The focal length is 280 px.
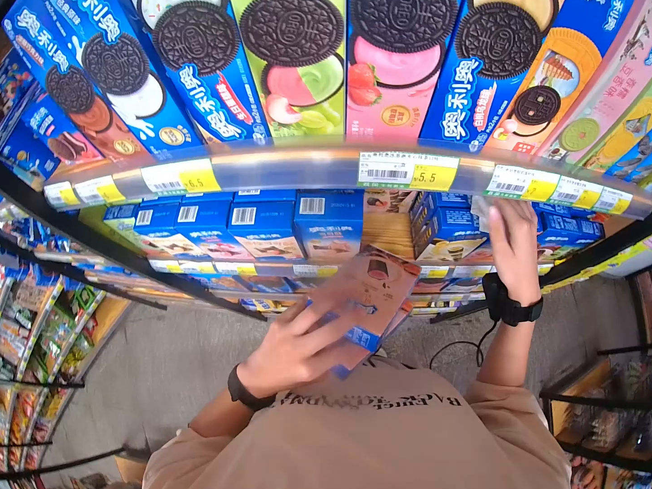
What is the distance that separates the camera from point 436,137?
17.9 cm

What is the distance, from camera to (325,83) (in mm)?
144

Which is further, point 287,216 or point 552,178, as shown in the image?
point 287,216

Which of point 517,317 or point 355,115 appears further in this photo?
point 517,317

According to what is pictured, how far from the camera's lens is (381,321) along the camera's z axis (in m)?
0.269

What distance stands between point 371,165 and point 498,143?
106 mm

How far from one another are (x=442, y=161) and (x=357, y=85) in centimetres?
9.1

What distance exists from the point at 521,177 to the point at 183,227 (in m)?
0.407

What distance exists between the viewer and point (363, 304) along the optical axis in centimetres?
28.9

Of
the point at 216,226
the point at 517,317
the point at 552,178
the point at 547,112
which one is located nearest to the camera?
the point at 547,112

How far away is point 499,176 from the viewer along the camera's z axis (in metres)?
0.196

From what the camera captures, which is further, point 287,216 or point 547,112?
point 287,216

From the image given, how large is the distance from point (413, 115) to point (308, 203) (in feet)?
0.664

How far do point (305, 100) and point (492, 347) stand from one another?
386 millimetres

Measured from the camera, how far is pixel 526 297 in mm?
269

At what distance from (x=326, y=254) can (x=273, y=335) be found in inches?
7.82

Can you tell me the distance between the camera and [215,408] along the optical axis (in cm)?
28.6

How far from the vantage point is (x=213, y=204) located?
1.175ft

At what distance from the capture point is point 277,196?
0.356m

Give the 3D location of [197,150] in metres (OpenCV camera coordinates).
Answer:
(-0.105, -0.076, 0.199)

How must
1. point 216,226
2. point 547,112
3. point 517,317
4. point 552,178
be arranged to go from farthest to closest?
point 216,226 > point 517,317 > point 552,178 > point 547,112

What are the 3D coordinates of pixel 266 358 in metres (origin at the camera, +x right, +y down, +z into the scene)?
(-0.066, 0.122, 0.276)

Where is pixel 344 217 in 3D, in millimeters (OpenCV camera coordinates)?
(23, -33, 341)
